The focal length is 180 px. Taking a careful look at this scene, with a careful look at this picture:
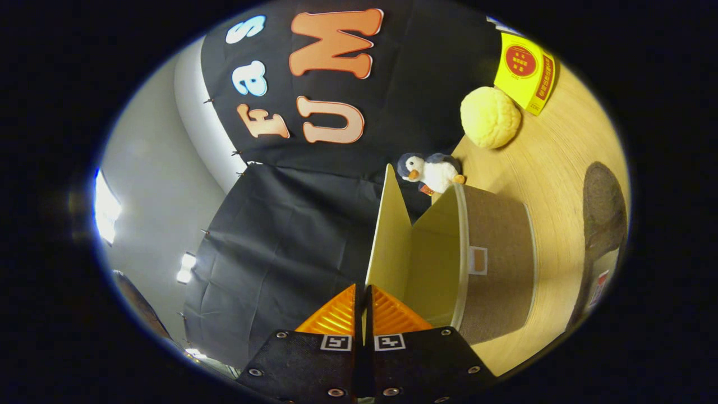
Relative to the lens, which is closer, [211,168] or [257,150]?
[257,150]

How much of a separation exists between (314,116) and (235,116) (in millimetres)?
573

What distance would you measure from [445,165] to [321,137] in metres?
0.63

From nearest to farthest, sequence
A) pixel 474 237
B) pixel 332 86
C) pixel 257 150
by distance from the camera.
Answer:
pixel 474 237
pixel 332 86
pixel 257 150

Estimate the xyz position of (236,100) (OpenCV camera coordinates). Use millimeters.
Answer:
(-679, -663, 619)

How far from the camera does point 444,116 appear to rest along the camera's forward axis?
0.55 m

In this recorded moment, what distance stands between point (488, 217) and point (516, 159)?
21.4 centimetres

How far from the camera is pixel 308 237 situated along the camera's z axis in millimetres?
852

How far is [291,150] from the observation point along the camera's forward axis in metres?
0.98

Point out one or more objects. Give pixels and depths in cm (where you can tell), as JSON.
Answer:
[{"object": "black cloth", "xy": [314, 184], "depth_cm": 107.7}, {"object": "light wooden tabletop", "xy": [554, 168]}]

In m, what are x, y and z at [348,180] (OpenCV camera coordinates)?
(-0.100, -0.192, 1.077)

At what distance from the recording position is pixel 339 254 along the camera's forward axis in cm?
80.7

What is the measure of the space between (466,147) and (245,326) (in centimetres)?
119.2

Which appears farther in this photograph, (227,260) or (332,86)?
(227,260)

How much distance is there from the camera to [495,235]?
0.635 ft

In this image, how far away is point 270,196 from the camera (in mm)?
1006

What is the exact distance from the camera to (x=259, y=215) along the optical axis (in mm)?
910

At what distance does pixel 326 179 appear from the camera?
3.551 ft
